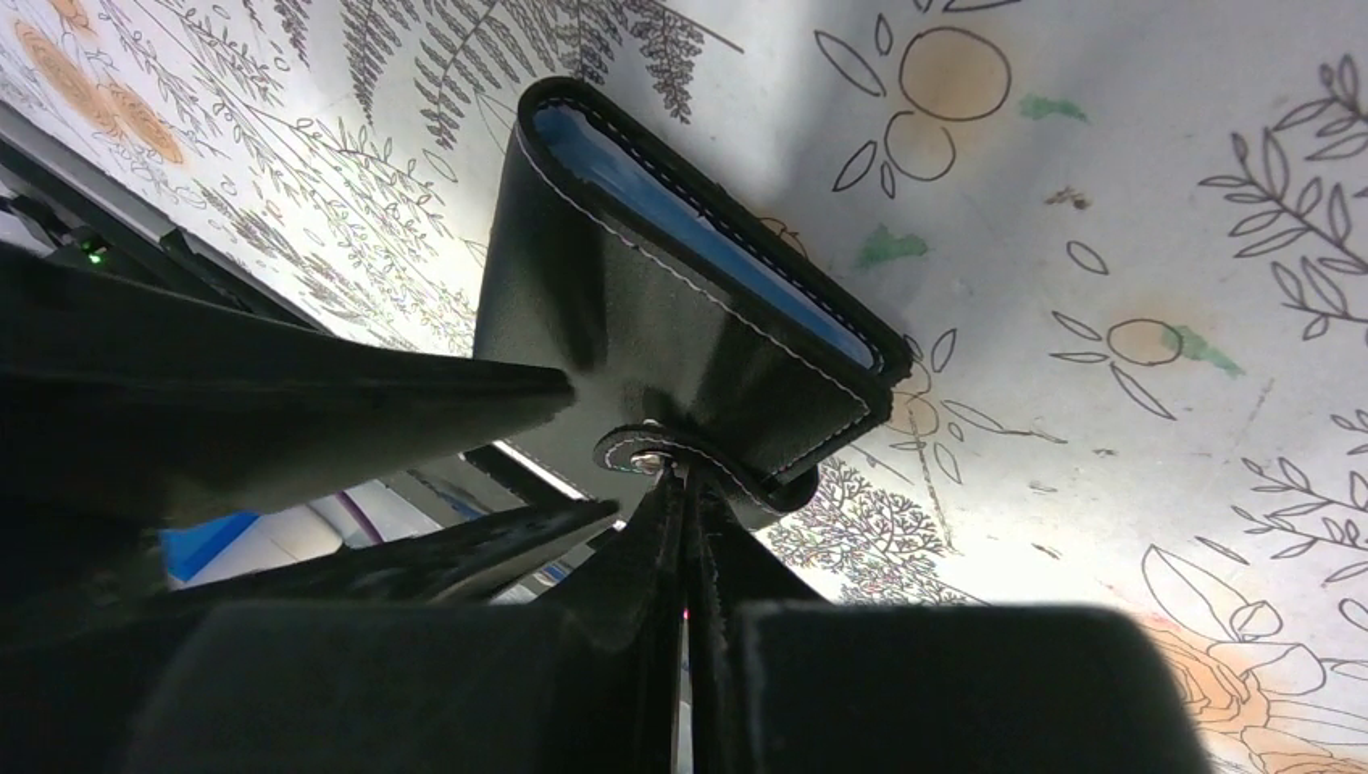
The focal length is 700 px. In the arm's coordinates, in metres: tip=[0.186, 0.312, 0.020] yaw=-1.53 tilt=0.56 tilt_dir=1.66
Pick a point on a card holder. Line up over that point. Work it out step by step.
Card holder: at (728, 362)
Going straight down, the gripper lands at: (730, 420)
Gap right in the picture ≈ 0.008 m
Gap up in the picture ≈ 0.041 m
Picture right, in the arm's axes = (cos(yaw), sin(yaw)) = (cos(-1.53), sin(-1.53)) = (0.041, -0.999)
Picture up, in the arm's axes = (-sin(yaw), cos(yaw)) = (0.999, 0.041)
Move = gap right · picture right + gap up · picture up = 0.008 · (0.041, -0.999) + 0.041 · (0.999, 0.041) = (0.041, -0.006) m
New position = tip + move = (0.186, 0.312) + (0.041, -0.006) = (0.227, 0.306) m
Length of the move = √(0.041² + (-0.006)²) = 0.041 m
Lined up to begin with (within 0.02 m)? 0.041 ≥ 0.02, so no
